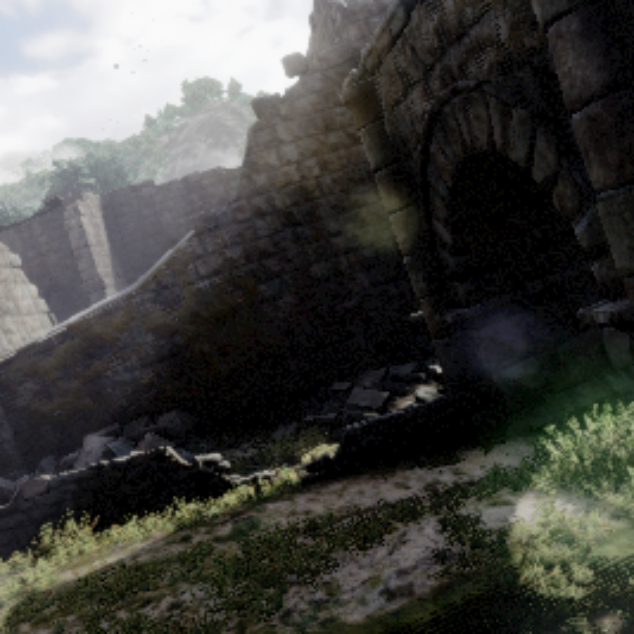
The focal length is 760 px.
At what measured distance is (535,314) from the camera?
33.0 feet

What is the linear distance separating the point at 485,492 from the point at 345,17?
34.8 feet

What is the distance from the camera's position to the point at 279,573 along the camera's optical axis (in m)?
7.08

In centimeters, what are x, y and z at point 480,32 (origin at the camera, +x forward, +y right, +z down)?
(678, 154, -266)

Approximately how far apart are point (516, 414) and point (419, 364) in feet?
14.7

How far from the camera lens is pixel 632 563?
230 inches

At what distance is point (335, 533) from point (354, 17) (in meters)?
11.1

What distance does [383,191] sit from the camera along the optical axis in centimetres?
1065

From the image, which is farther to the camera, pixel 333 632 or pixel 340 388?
pixel 340 388

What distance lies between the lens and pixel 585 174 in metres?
5.83

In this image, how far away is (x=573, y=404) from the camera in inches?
392

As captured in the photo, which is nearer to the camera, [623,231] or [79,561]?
[623,231]

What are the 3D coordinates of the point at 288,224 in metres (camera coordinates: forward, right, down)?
(15.51, -0.48, -1.91)

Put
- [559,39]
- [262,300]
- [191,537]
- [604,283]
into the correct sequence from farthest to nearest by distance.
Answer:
[262,300], [191,537], [604,283], [559,39]

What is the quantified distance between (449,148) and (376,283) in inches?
286

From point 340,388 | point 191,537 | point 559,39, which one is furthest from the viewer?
point 340,388

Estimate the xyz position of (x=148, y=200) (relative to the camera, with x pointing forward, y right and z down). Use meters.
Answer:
(34.72, -7.14, -5.24)

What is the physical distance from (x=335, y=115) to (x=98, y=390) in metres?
7.09

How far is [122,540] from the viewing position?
9292 millimetres

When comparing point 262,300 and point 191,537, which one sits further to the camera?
point 262,300

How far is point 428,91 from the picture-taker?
27.8ft

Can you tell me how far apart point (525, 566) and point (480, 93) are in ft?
14.3

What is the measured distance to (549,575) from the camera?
19.3 feet
